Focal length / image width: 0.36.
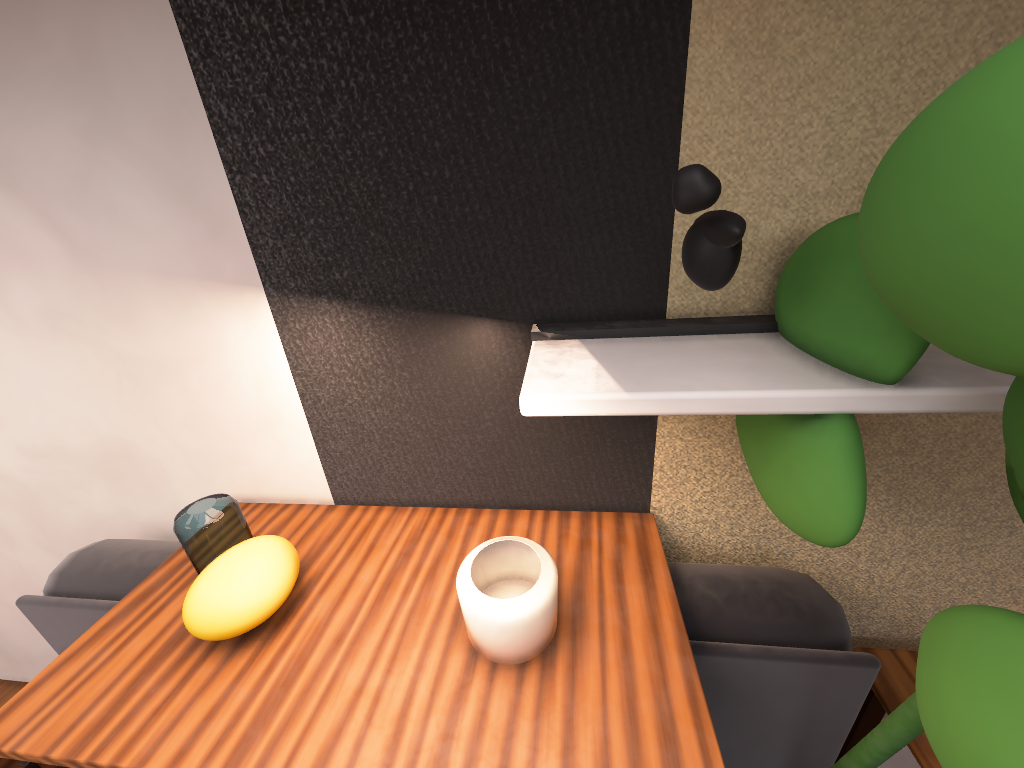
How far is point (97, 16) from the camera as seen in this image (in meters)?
0.758

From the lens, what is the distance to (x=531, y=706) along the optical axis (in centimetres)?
68.5

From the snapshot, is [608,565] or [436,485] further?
[436,485]

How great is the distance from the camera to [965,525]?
0.982 metres

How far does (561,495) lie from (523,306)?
21.09 inches

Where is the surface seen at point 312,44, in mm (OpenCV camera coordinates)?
(-369, -629, 735)

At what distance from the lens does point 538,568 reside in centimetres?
87.1

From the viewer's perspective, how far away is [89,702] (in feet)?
2.450

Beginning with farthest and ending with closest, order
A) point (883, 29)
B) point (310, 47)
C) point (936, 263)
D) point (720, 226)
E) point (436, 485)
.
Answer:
point (436, 485) → point (310, 47) → point (883, 29) → point (720, 226) → point (936, 263)

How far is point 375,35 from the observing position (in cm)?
71.8

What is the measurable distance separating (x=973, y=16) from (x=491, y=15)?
2.484 ft

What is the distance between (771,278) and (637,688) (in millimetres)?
816

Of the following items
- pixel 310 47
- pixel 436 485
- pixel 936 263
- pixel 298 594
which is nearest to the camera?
pixel 936 263

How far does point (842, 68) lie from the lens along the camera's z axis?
0.659 meters

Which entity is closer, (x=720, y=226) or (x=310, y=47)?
(x=720, y=226)

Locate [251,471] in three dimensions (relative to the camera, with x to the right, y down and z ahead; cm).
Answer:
(-78.9, 26.5, 120.2)

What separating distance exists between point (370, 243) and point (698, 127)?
684 millimetres

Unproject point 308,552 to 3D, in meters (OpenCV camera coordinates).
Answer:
(-0.536, 0.444, 1.045)

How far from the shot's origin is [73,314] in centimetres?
104.6

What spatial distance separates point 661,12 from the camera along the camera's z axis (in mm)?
658

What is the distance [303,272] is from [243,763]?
0.918 metres

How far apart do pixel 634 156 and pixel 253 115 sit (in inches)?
29.88

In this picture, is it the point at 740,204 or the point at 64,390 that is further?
the point at 64,390
